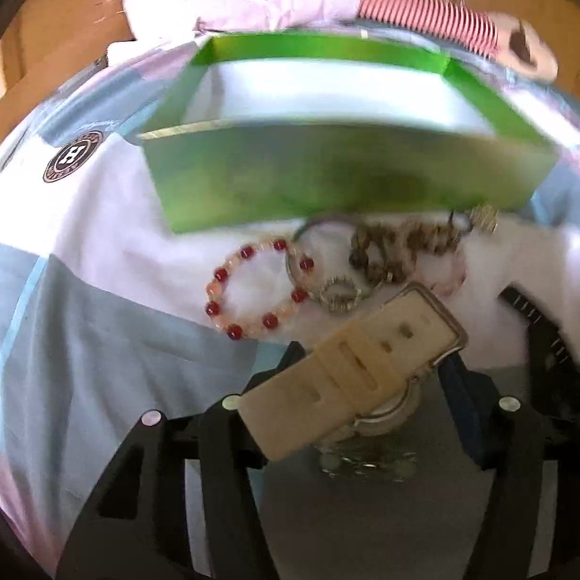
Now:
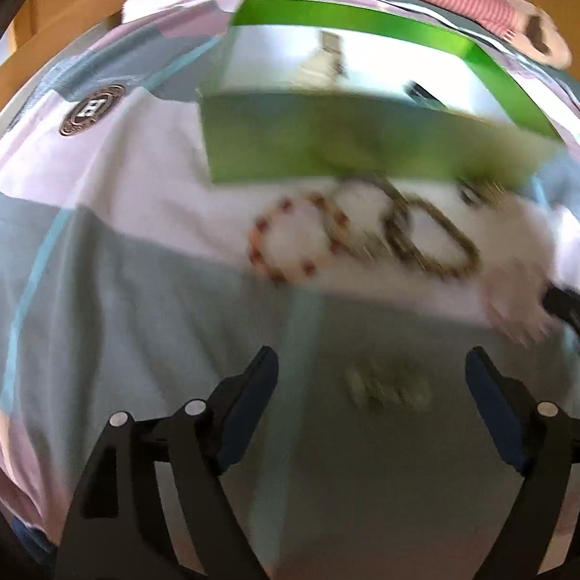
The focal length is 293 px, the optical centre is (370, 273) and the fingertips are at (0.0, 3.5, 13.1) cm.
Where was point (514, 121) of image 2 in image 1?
[500, 134]
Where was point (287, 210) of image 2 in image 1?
[247, 257]
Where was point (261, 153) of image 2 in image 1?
[219, 195]
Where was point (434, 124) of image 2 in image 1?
[411, 145]
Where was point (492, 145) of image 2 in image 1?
[477, 162]
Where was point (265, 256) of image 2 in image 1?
[223, 310]
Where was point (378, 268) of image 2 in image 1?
[349, 315]
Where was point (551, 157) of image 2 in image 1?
[547, 171]
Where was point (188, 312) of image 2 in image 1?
[145, 367]
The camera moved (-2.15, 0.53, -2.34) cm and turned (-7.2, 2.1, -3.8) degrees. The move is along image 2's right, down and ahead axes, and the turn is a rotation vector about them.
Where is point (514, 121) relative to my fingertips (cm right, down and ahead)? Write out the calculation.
Match in image 1: (500, 134)
Lens distortion: too large to triangulate
Estimated depth ≈ 24.6 cm
Right of the camera ≈ 14.9 cm
Down from the camera ≈ -15.7 cm
Offset = (right, down, depth) − fingertips = (14.9, -15.7, 24.6) − (0.0, 3.5, 13.1) = (14.9, -19.2, 11.5) cm
Would the fingertips close on that exact spot? no
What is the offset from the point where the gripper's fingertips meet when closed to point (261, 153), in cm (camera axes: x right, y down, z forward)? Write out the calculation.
Match in image 1: (219, 195)
Lens distortion: too large to triangulate
Estimated depth ≈ 15.1 cm
Right of the camera ≈ -6.3 cm
Down from the camera ≈ -6.9 cm
Offset = (right, down, depth) − fingertips = (-6.3, -6.9, 15.1) − (0.0, 3.5, 13.1) = (-6.3, -10.4, 2.0) cm
Would the fingertips close on that exact spot? no
